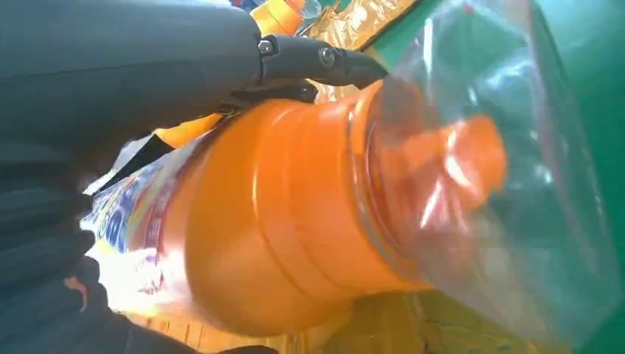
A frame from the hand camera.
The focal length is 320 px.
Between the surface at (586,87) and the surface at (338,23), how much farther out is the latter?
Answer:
That's about 24.1 centimetres.
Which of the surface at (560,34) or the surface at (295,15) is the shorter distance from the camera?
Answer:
The surface at (560,34) is in front.
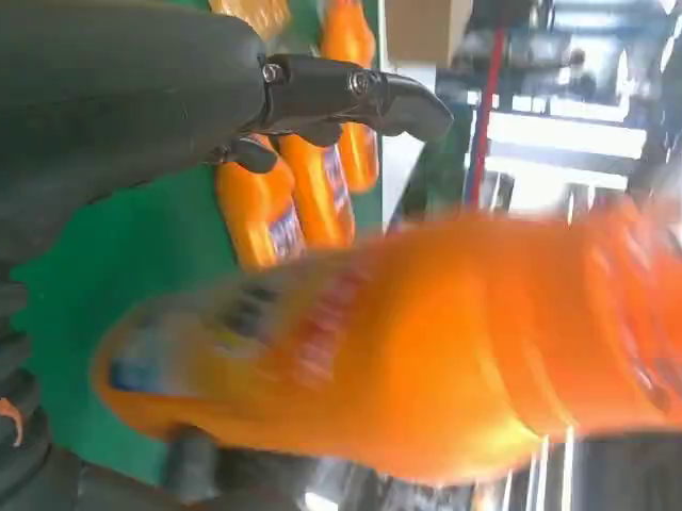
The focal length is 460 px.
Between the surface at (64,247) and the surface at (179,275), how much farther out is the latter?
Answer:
That's about 12.5 centimetres.
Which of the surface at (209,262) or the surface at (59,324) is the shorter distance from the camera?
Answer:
The surface at (59,324) is in front.
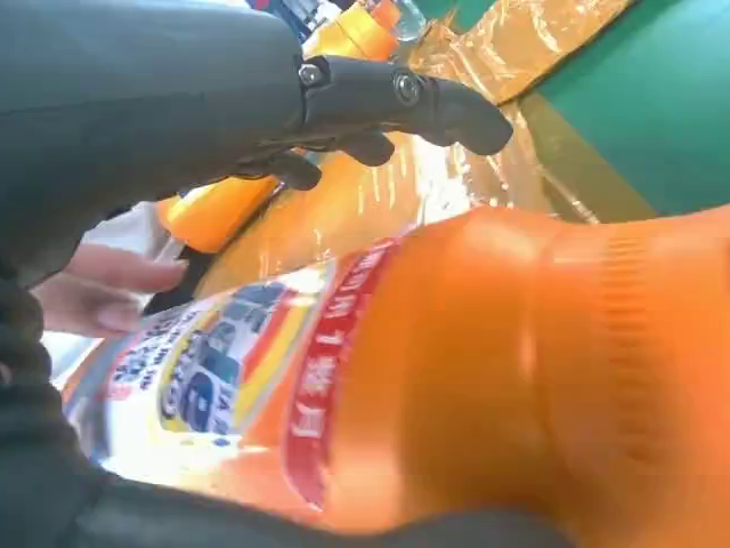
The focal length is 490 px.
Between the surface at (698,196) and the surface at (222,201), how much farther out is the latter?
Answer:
That's about 32.0 centimetres.
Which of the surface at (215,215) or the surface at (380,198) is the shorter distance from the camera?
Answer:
The surface at (380,198) is in front.
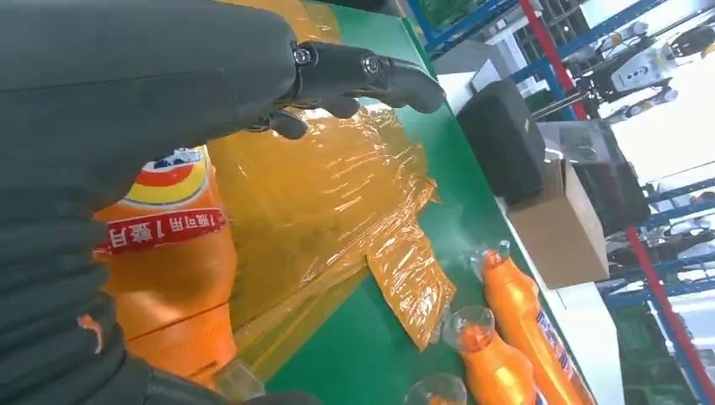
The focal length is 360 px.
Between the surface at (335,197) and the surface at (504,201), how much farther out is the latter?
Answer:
That's about 43.7 centimetres.
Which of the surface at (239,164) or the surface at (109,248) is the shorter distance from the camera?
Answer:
The surface at (109,248) is in front.
